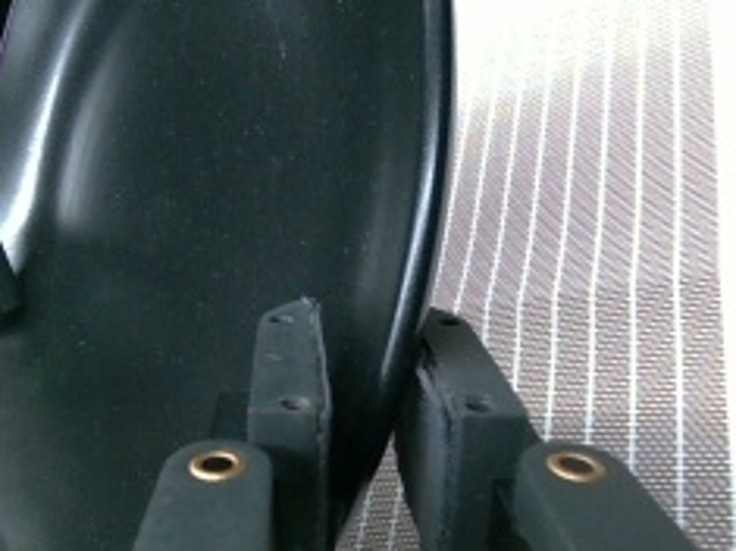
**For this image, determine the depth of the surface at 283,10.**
The surface at 283,10 sits about 15.6 centimeters away.

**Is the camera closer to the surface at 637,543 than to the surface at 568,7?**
yes

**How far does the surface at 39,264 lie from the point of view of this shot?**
It's roughly 22.7 centimeters from the lens.

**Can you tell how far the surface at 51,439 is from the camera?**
Close to 19.6 centimeters.

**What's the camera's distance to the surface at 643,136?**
26.5 centimeters, roughly.

